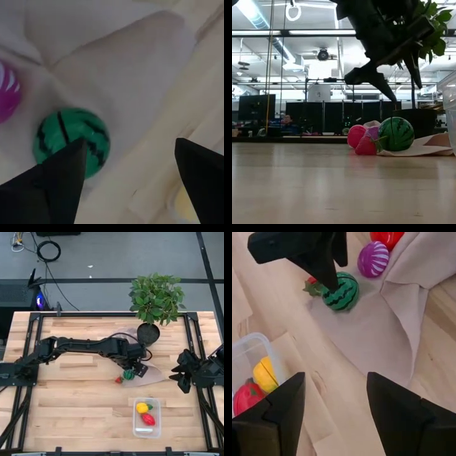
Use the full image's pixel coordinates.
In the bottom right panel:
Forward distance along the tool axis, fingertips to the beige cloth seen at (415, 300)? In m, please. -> 0.219 metres
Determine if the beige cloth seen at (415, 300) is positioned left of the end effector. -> no
